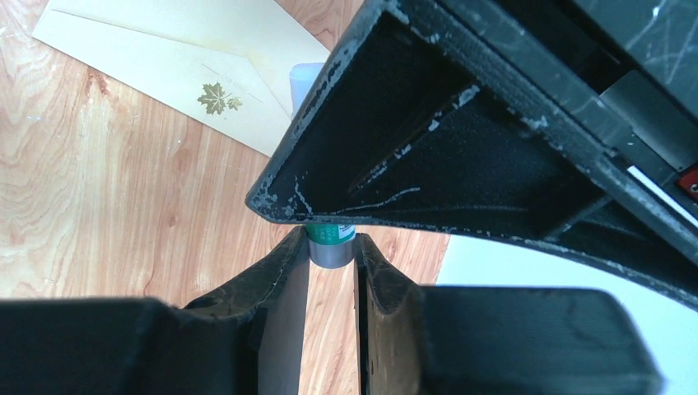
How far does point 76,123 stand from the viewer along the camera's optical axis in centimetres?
21.7

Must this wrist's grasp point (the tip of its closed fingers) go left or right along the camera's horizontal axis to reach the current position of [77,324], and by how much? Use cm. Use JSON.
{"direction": "left", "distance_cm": 1.9}

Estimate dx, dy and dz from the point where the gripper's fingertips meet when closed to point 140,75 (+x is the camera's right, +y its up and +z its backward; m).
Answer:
(-0.129, 0.097, -0.081)

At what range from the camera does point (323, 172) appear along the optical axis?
9.5 centimetres

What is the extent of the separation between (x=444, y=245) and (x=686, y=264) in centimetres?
51.6

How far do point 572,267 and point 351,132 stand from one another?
516 mm

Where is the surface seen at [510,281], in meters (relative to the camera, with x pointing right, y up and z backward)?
(0.253, -0.132, -0.537)

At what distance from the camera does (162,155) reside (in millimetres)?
256

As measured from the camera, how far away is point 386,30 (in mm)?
67

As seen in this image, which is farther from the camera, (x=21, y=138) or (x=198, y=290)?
(x=198, y=290)

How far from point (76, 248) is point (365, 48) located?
0.858ft

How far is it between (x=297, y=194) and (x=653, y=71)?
8.1cm

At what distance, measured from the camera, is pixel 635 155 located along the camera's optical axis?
0.073 m

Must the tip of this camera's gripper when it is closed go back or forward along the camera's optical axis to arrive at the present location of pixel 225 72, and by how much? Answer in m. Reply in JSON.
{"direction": "forward", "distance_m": 0.116}

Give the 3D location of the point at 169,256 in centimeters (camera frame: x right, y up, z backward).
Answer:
(-14.2, -4.9, -28.3)

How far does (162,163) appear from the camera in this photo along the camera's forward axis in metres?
0.258

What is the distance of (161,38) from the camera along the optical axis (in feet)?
0.760

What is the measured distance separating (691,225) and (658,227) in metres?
0.012

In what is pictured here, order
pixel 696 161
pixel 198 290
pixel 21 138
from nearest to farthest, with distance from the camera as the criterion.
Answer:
1. pixel 696 161
2. pixel 21 138
3. pixel 198 290

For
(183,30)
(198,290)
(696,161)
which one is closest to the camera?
(696,161)

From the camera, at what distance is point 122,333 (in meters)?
0.033

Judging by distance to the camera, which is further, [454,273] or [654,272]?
[454,273]

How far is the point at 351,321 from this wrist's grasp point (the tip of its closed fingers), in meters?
0.363

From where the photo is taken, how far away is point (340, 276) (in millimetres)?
433

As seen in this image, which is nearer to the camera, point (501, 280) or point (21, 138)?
point (21, 138)

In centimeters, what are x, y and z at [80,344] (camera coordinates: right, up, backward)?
(-2.4, -1.3, -3.1)
